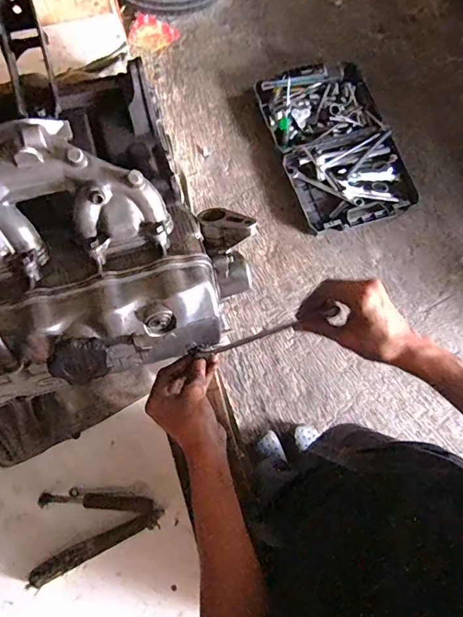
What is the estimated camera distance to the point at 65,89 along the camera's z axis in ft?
2.017

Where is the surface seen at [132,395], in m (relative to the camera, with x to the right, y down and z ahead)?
(-0.158, 0.138, 0.696)

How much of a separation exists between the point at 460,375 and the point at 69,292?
16.10 inches

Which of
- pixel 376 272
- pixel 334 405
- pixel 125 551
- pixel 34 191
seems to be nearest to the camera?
pixel 34 191

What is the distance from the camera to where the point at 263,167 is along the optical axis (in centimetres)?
152.9

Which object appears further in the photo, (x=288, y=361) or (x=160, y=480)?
(x=288, y=361)

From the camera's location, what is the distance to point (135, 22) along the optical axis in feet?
5.320

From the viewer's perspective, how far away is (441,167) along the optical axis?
1614 millimetres

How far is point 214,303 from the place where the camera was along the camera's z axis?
492mm

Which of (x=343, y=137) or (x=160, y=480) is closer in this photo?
(x=160, y=480)

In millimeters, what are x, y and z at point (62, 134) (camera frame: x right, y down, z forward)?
(-179, -184, 467)

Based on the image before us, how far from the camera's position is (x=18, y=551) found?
65.7 centimetres

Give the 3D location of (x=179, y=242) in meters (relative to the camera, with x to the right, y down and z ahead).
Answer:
(-0.060, -0.076, 0.508)

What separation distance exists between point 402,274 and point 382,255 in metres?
0.097

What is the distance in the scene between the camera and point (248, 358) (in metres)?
1.393

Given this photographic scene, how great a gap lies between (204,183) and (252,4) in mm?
746

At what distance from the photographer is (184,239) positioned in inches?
20.10

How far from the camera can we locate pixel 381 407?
1370 mm

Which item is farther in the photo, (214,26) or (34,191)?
(214,26)

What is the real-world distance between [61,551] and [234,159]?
1298 millimetres

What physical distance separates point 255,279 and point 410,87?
3.357 feet

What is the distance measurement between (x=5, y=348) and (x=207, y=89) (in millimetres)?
1480

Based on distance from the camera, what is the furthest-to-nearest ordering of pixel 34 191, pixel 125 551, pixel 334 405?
pixel 334 405, pixel 125 551, pixel 34 191
